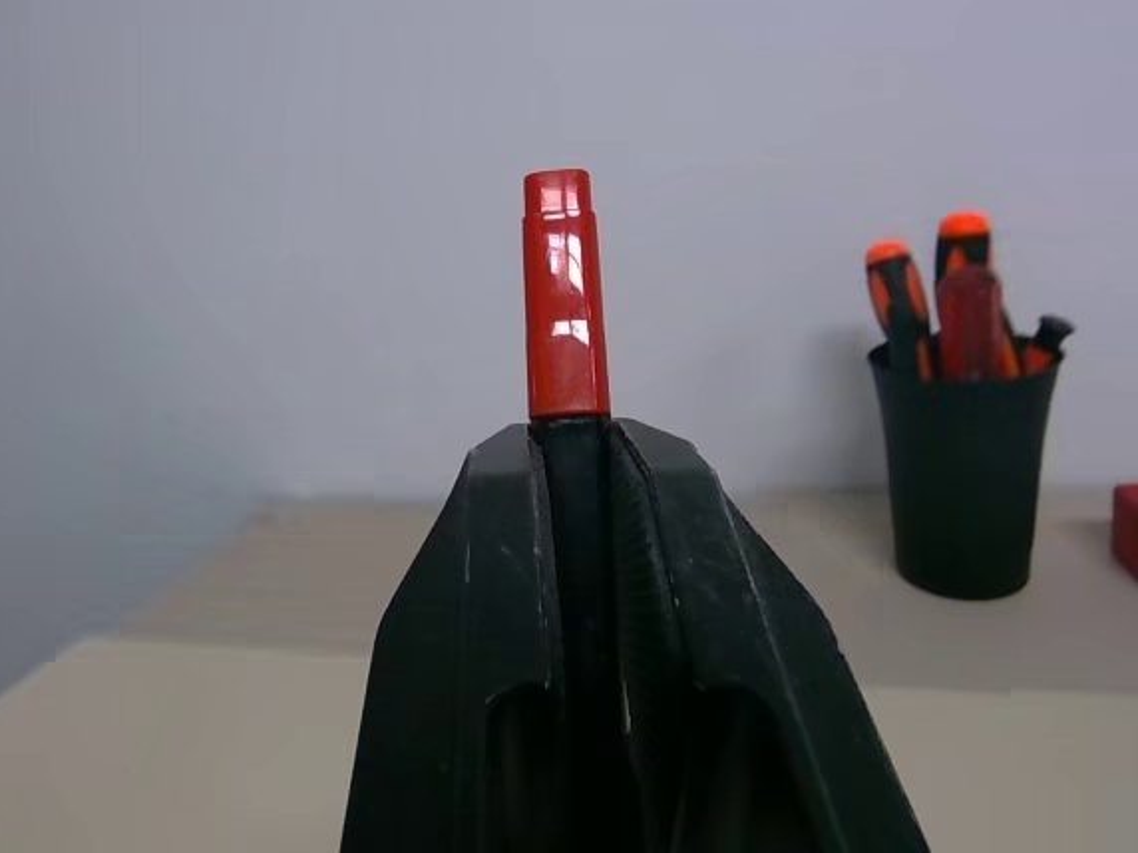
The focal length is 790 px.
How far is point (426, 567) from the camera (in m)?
0.070
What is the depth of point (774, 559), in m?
0.069
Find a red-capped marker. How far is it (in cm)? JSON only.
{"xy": [564, 295], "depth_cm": 10.5}
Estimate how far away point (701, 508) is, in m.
0.072
